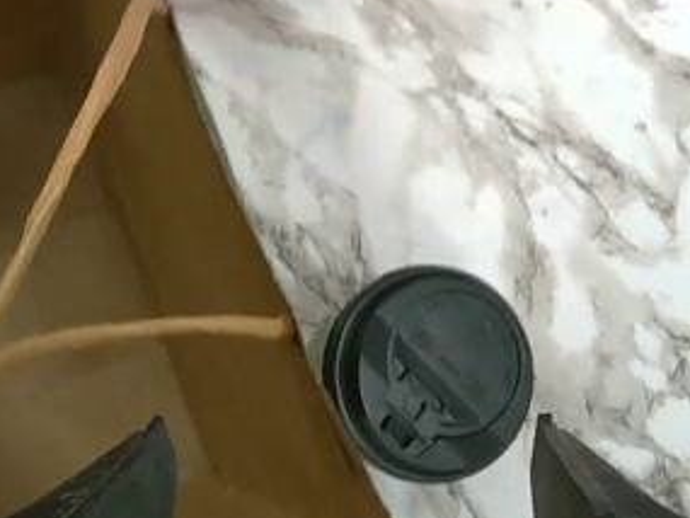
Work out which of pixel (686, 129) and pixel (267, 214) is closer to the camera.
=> Pixel (267, 214)
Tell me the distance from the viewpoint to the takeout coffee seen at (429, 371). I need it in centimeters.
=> 37.9 centimeters
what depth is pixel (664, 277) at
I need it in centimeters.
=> 55.3 centimeters
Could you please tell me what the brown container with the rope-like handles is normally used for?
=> Carrying items
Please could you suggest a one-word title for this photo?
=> Takeaway
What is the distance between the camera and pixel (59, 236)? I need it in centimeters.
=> 45.1 centimeters
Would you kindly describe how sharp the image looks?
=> The image is rather soft and slightly blurry, with little fine detail.
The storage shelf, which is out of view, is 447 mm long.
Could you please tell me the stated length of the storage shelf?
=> 447 mm
